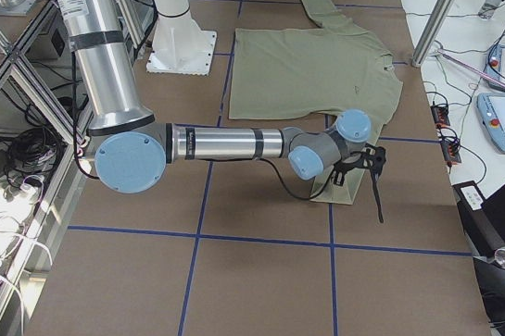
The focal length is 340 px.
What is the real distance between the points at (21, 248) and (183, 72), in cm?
123.1
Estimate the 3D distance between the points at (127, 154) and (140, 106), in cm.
9.4
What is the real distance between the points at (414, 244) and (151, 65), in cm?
117.4
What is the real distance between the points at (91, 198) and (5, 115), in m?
1.60
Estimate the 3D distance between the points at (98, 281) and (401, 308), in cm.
82.6
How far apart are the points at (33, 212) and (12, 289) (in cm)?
37.6
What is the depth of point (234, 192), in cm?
110.0
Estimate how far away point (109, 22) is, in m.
0.58
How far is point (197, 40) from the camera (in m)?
1.42
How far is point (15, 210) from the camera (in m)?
1.85
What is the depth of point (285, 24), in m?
1.61
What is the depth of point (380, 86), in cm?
137.0
